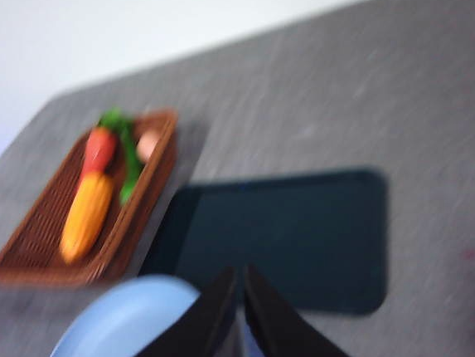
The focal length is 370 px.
(1) How deep is the corn relative to the fingertips, in the gripper's pointing direction? Answer in a sentence.
Solution: Along the tool axis, the corn sits beyond the tool tip by 34.5 centimetres.
(2) How much do I need to move up or down, in my own frame, to center the gripper on the plate at x=133, y=313? Answer in a sentence.
Solution: The vertical component of the plate at x=133, y=313's offset from the gripper axis, in the wrist image, is 19.9 centimetres down.
(3) The plate at x=133, y=313: how far in front of the fingers, along the direction the hand points? Answer in a sentence.
Solution: The forward offset of the plate at x=133, y=313 from the gripper's fingertips along the tool axis is 21.9 centimetres.
(4) left shift needed to align gripper with the plate at x=133, y=313?
Solution: Yes.
